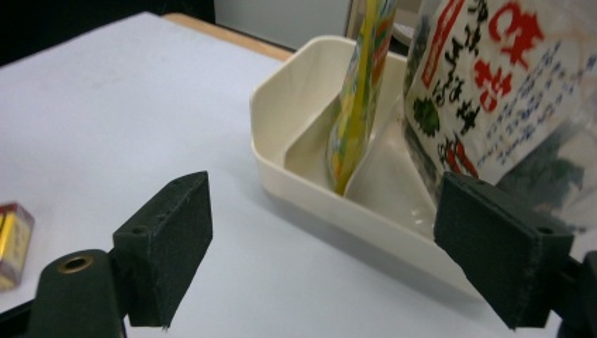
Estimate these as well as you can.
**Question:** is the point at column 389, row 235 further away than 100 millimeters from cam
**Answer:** Yep

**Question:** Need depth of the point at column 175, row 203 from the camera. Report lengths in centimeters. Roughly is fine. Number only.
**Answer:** 8

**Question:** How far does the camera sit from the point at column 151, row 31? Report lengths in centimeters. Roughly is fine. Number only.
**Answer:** 46

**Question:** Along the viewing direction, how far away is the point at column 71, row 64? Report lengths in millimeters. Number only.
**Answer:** 391

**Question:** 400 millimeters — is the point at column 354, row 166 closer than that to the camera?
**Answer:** Yep

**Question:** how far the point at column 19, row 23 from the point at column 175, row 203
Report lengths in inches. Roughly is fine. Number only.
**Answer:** 55

